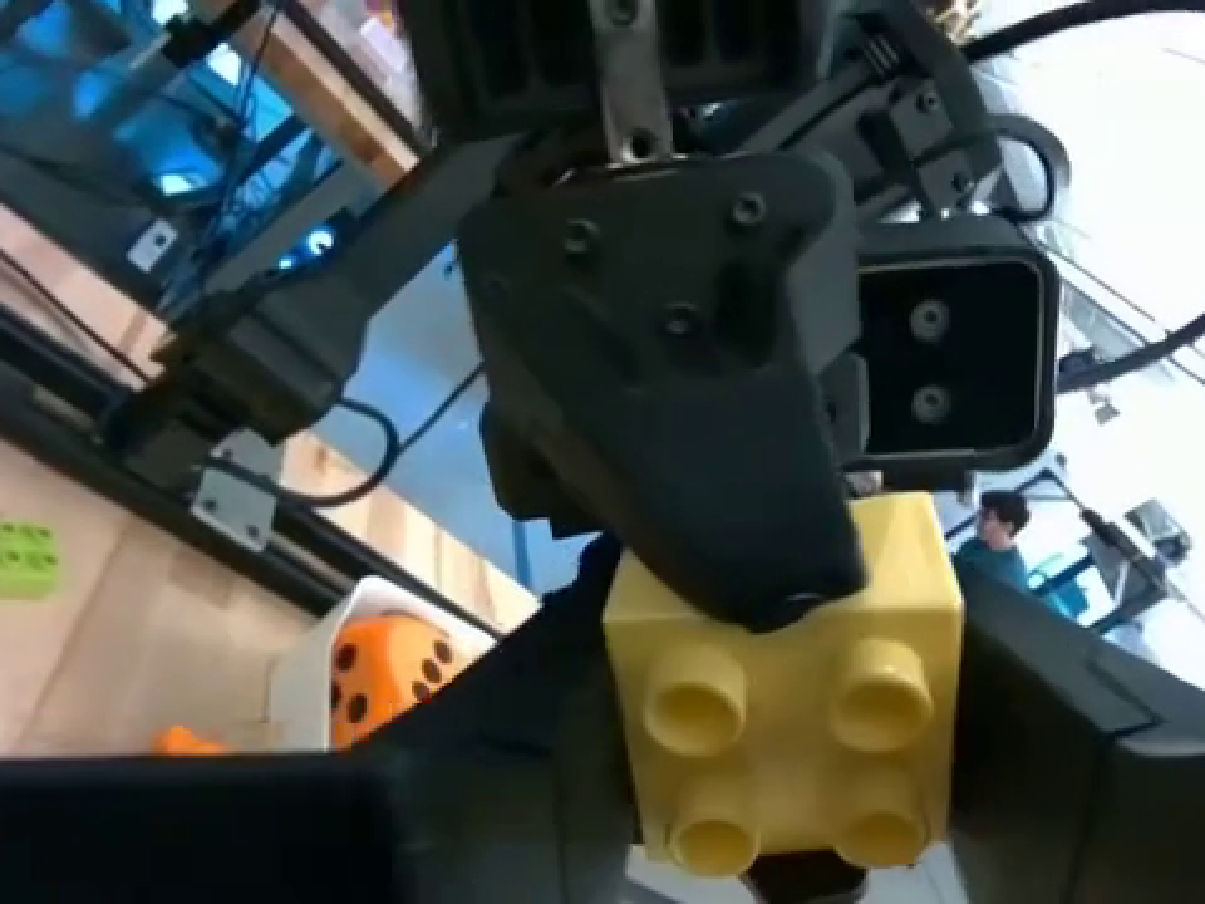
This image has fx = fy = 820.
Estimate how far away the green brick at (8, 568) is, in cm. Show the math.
Actual size ≈ 3.6 cm
Edge pixels: (8, 521), (8, 596)
Size in pixels = 596 − 521 = 75 px
Distance from the camera = focal length × actual size / size in pixels = 820 × 3.6 / 75 = 39.4 cm
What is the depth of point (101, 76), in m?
2.19
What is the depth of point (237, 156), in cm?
227.2
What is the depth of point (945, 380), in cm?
17.3
